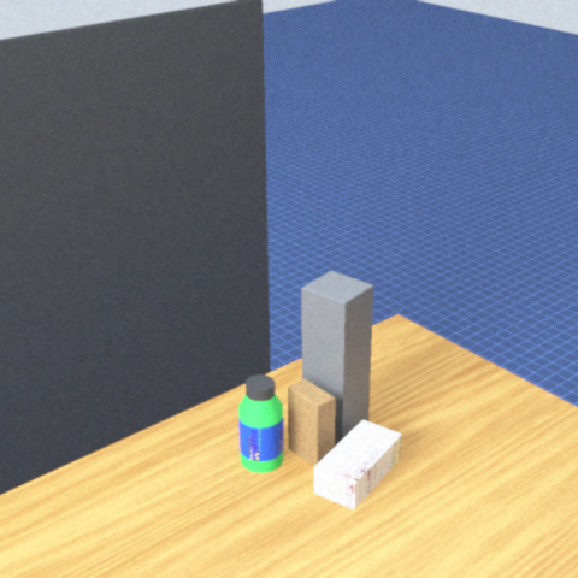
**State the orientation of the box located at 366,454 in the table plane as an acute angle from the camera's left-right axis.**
About 56°

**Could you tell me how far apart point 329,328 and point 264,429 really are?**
About 4.8 inches

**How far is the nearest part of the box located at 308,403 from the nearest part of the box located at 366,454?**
About 0.4 inches

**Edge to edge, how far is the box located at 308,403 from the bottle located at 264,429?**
About 0.4 inches

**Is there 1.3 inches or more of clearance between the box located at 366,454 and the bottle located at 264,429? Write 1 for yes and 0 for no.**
1

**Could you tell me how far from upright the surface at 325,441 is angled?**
About 0°

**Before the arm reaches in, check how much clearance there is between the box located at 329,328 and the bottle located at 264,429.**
About 1.5 inches

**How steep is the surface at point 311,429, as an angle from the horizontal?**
About 90°

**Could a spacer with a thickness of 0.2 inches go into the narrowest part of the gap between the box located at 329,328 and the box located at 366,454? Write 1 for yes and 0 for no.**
1

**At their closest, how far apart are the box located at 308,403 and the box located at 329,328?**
About 0.3 inches

